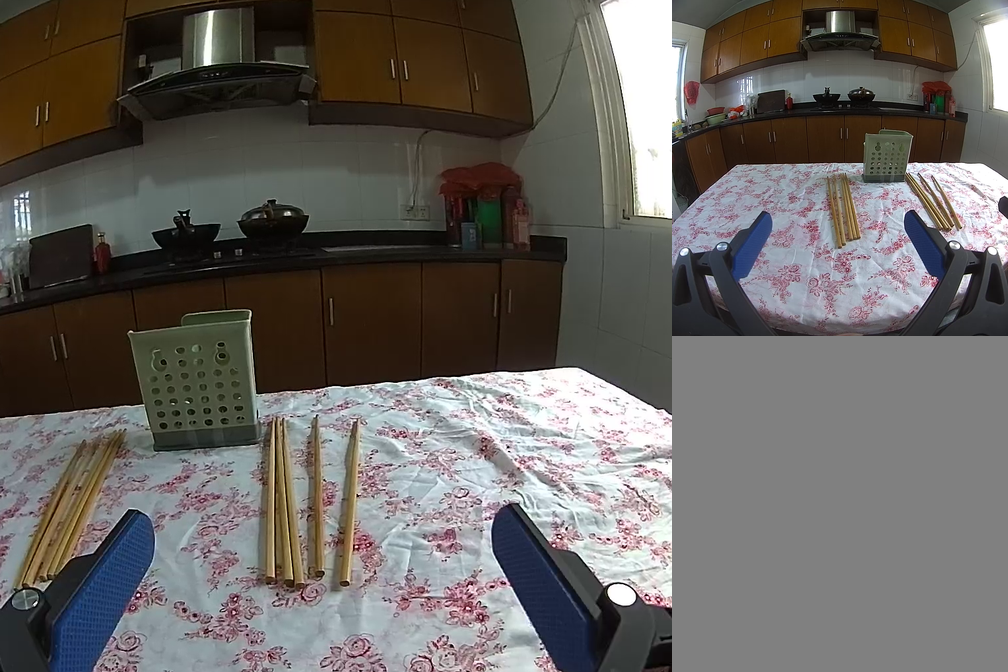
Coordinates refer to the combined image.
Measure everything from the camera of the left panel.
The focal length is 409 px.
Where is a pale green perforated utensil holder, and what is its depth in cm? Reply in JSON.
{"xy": [196, 382], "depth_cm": 41.1}
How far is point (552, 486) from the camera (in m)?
0.328
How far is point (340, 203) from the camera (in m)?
1.914
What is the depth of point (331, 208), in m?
1.918
